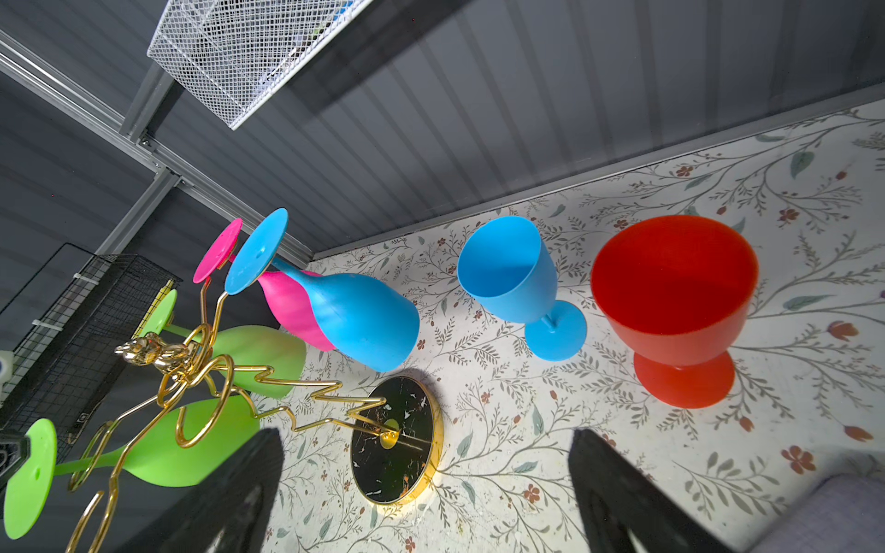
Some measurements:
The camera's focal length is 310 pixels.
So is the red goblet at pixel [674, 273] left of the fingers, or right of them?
right
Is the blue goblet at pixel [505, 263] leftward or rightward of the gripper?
right
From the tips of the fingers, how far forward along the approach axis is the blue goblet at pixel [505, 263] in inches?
10 in
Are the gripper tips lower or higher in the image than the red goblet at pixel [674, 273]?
lower
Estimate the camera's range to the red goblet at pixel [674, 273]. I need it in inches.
9 in
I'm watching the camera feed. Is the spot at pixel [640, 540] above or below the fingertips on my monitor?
below
